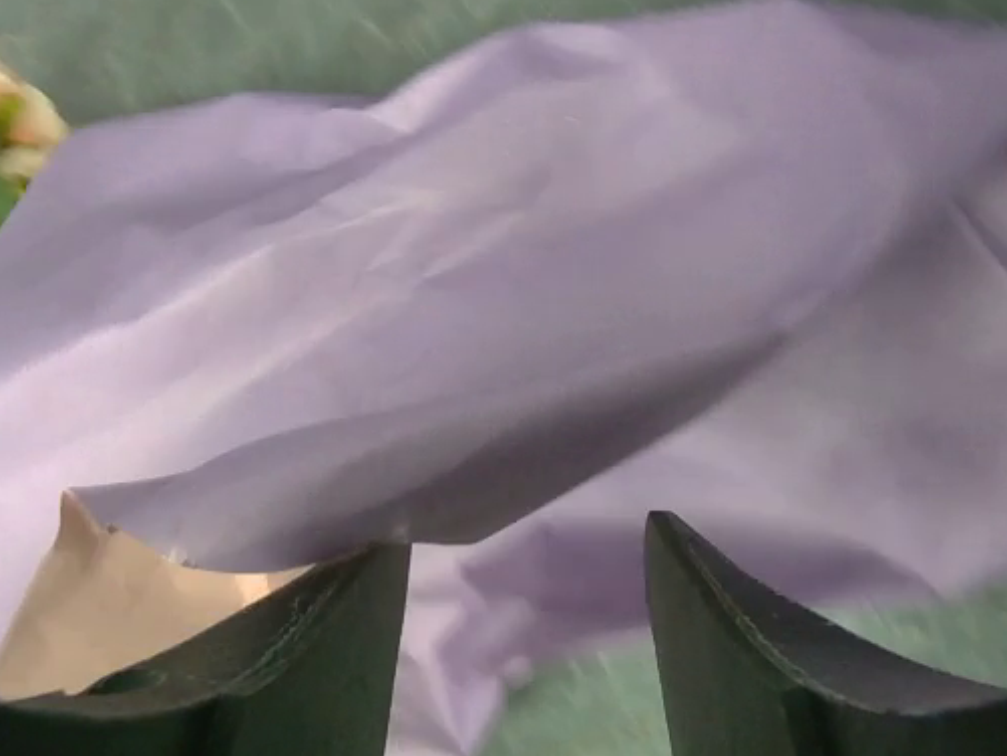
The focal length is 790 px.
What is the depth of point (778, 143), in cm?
18.4
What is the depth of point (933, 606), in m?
0.194
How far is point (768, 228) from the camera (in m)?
0.187
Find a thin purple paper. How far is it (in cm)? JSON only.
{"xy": [796, 276], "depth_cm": 18.4}
